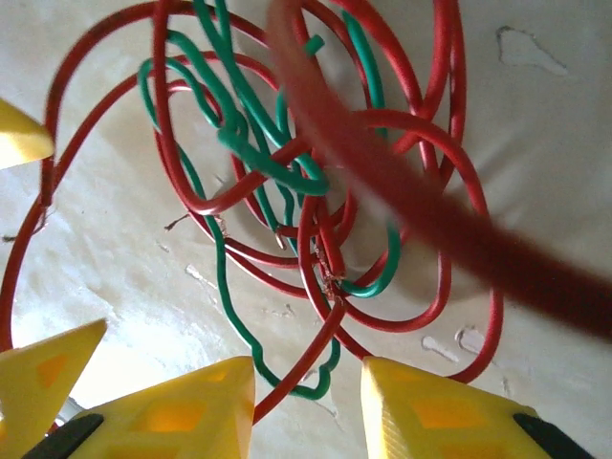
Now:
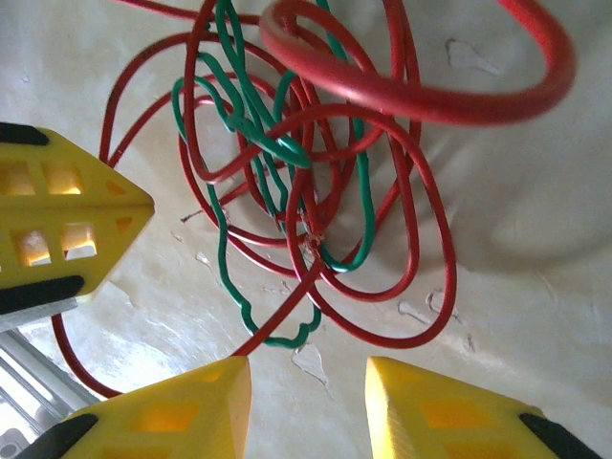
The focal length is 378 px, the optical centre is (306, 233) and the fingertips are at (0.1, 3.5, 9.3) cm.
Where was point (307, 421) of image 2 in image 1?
[313, 450]
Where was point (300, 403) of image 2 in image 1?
[306, 432]
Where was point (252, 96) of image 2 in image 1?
[244, 89]
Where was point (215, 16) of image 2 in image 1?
out of view
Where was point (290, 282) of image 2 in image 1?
[296, 304]
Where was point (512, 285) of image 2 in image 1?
[560, 329]
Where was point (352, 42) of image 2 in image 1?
[381, 27]
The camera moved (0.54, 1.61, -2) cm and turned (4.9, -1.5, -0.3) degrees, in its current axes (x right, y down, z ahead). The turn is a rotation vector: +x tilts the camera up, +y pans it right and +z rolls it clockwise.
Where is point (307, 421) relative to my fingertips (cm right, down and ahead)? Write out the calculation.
In image 1: (313, 450)
Lens distortion: small
With the camera's turn undone = (313, 450) rotated by (-4.9, 1.5, 0.3) degrees = (322, 496)
Disparity in y = 496 - 421 = 75 px
Pixels from centre = 496 - 233 = 263 px
Depth = (focal length × move down - pixels from centre × move ahead) / disparity = (378 × 1.61 - 263 × (-2)) / 75 = (608.58 - (-526)) / 75 = 1134.58 / 75 = 15.1 cm
Right of the camera = (x - centre x) × depth / focal length = (307 - 306) × 15.1 / 378 = 0.0 cm
Down from the camera = (y - centre y) × depth / focal length = (421 - 233) × 15.1 / 378 = 7.5 cm
Offset = (right, down, depth) - fingertips = (0.0, 7.5, 15.1) - (0.1, 3.5, 9.3) = (-0.1, 4.0, 5.8) cm
Is that point where the fingertips would close? no
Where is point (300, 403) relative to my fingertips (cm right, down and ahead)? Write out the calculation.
In image 1: (306, 432)
Lens distortion: small
With the camera's turn undone = (306, 432) rotated by (-4.9, 1.5, 0.3) degrees = (315, 475)
Disparity in y = 475 - 403 = 72 px
Pixels from centre = 475 - 233 = 242 px
Depth = (focal length × move down - pixels from centre × move ahead) / disparity = (378 × 1.61 - 242 × (-2)) / 72 = (608.58 - (-484)) / 72 = 1092.58 / 72 = 15.2 cm
Right of the camera = (x - centre x) × depth / focal length = (300 - 306) × 15.2 / 378 = -0.2 cm
Down from the camera = (y - centre y) × depth / focal length = (403 - 233) × 15.2 / 378 = 6.8 cm
Offset = (right, down, depth) - fingertips = (-0.2, 6.8, 15.2) - (0.1, 3.5, 9.3) = (-0.3, 3.3, 5.9) cm
Is that point where the fingertips would close? no
